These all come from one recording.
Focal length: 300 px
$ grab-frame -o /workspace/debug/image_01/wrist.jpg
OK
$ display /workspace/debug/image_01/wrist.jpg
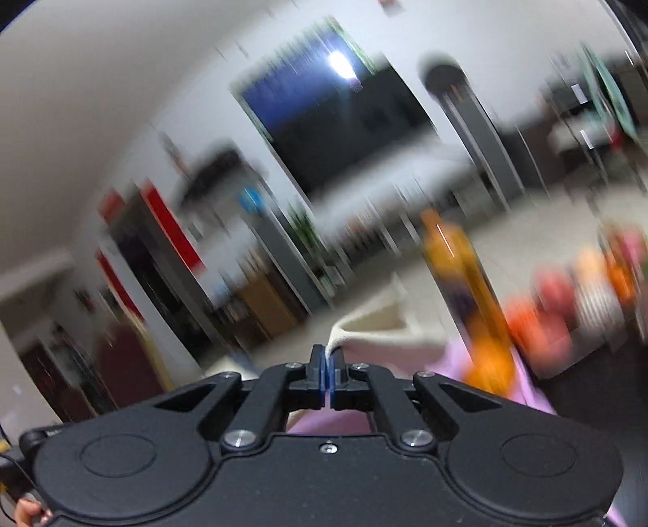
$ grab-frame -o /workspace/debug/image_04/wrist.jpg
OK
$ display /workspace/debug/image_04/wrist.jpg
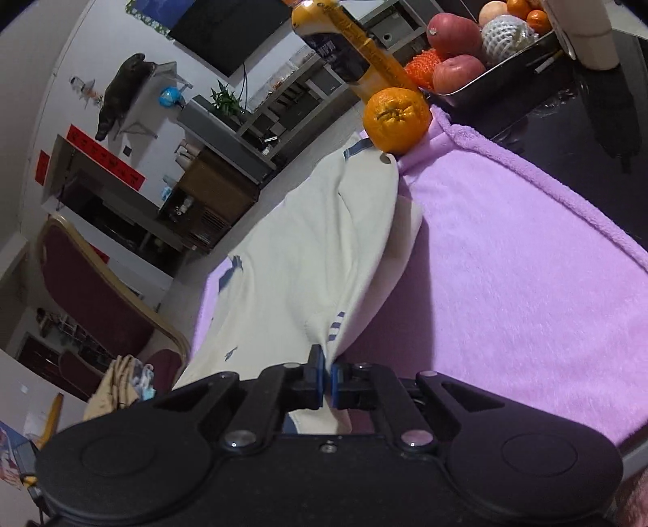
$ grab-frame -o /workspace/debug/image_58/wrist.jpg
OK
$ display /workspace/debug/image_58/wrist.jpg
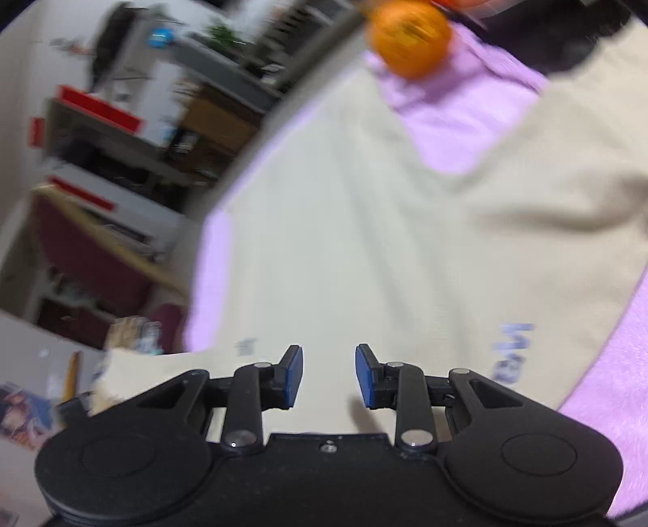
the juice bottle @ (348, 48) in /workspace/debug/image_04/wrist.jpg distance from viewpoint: 0.34 meters
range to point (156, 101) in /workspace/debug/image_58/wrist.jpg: 1.98 meters
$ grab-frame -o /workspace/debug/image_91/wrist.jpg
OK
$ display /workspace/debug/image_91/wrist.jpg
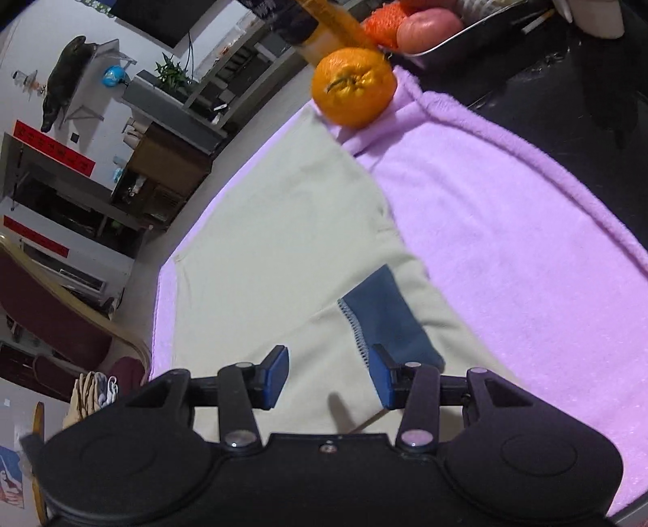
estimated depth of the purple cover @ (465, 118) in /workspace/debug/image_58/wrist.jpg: 0.24 meters
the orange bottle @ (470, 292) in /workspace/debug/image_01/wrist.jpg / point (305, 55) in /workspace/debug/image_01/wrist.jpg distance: 2.56 meters
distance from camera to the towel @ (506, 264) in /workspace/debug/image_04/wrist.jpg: 0.21 meters
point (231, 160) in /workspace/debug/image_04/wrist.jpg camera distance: 2.25 meters
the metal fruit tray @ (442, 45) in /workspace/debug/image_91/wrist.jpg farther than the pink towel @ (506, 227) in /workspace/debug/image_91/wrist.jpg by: 0.05 meters
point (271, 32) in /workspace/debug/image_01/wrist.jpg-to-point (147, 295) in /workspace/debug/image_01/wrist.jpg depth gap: 1.33 meters
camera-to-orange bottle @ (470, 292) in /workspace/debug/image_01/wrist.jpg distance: 0.46 meters
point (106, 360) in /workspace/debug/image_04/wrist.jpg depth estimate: 3.66 meters
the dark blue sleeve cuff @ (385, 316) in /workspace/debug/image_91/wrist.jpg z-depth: 0.20 meters
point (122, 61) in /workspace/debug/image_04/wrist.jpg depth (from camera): 1.59 meters
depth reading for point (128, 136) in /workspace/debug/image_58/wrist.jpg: 2.31 meters
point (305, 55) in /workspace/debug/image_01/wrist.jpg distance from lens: 2.06 meters
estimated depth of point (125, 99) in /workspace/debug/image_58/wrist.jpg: 1.88 meters
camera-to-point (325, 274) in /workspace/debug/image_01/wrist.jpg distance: 2.58 meters
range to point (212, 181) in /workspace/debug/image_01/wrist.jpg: 2.39 meters
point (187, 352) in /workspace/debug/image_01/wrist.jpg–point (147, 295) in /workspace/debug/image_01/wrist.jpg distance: 0.90 meters
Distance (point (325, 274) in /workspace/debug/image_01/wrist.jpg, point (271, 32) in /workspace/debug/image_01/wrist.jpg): 2.33 meters
